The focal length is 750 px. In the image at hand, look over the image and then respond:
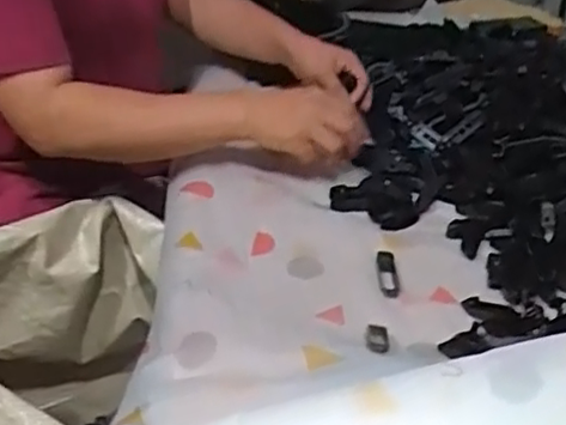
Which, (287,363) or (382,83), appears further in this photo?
(382,83)

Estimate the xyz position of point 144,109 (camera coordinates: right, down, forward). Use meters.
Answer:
(-0.134, -0.100, 0.748)

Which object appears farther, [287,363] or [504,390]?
[287,363]

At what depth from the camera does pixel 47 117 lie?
0.736 metres

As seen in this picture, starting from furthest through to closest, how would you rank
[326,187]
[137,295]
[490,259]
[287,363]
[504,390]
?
[137,295]
[326,187]
[490,259]
[287,363]
[504,390]

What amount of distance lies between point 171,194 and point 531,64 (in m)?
0.419

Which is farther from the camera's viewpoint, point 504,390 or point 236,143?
point 236,143

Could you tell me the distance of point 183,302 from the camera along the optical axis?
59.3 cm

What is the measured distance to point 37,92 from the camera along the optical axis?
71.1 cm

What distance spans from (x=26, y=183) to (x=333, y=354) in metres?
0.478

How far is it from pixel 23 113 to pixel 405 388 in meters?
0.467

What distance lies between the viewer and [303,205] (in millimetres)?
743

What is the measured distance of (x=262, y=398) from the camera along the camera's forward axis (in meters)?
0.501

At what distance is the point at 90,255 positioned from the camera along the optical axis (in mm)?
853

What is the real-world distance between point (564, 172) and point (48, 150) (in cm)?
51.3

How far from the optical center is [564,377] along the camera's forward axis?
441 millimetres

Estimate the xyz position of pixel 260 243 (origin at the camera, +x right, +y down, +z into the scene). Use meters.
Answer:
(-0.021, 0.029, 0.699)

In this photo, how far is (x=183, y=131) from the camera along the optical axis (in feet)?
2.470

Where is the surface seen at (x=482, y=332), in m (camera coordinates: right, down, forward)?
(0.159, 0.095, 0.584)

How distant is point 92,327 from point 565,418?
621 mm

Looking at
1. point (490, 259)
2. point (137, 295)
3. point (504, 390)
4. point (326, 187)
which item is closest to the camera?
point (504, 390)

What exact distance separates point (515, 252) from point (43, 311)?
507mm

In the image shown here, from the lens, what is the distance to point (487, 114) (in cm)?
79.7
